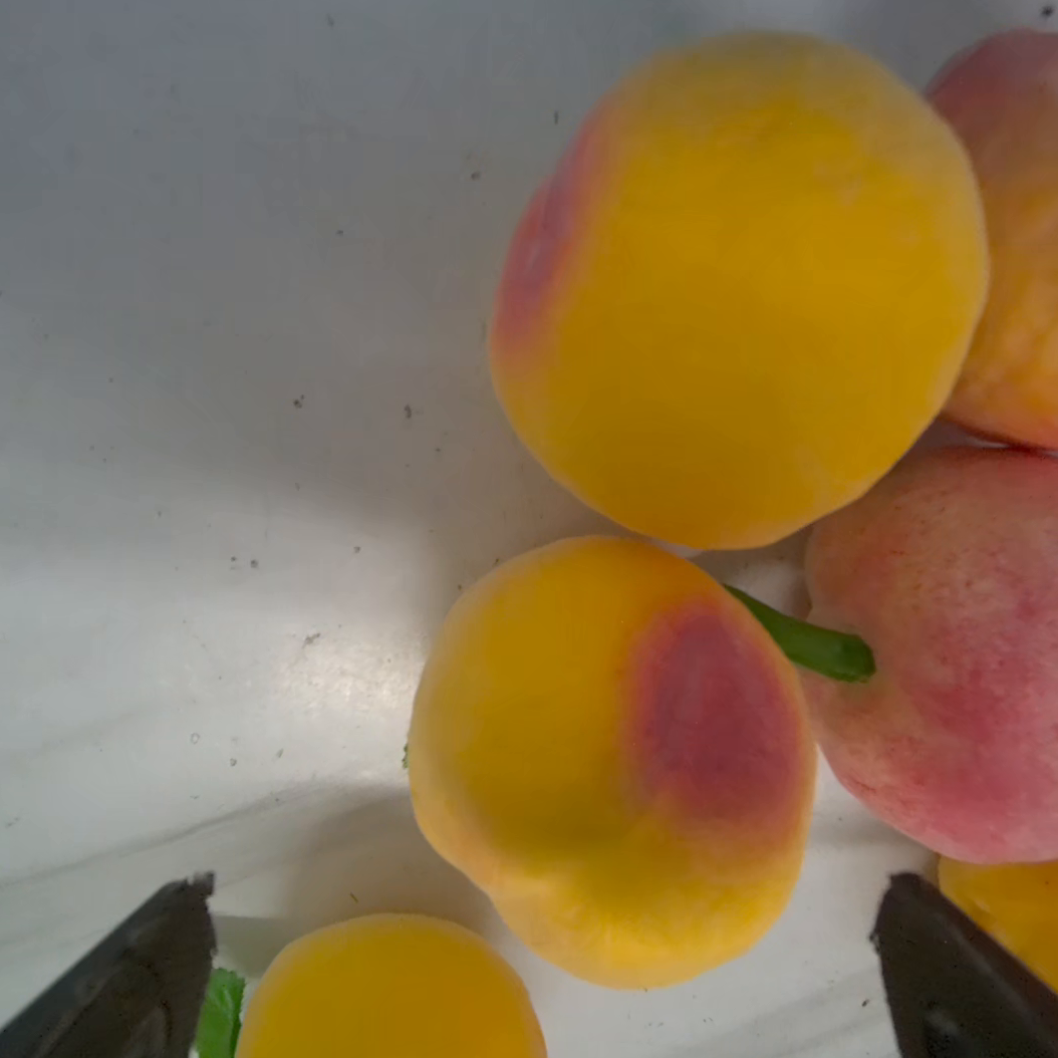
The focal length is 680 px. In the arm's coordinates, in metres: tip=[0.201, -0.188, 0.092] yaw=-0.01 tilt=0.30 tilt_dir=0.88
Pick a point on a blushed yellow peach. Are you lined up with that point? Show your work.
Blushed yellow peach: pixel (603, 763)
Spot straight below the gripper: (508, 839)
Error right in the picture ≈ 0.015 m
Error up in the picture ≈ 0.012 m
Picture right, in the arm's axes = (cos(yaw), sin(yaw)) = (cos(-0.01), sin(-0.01)) = (1.000, -0.010)
Picture up, in the arm's axes = (-sin(yaw), cos(yaw)) = (0.010, 1.000)
Move = error right · picture right + error up · picture up = 0.015 · (1.000, -0.010) + 0.012 · (0.010, 1.000) = (0.015, 0.012) m
Target = tip + move = (0.201, -0.188) + (0.015, 0.012) = (0.216, -0.176) m
Distance to move = √(0.015² + 0.012²) = 0.019 m
Lined up (within 0.02 m)? 0.019 < 0.02, so yes
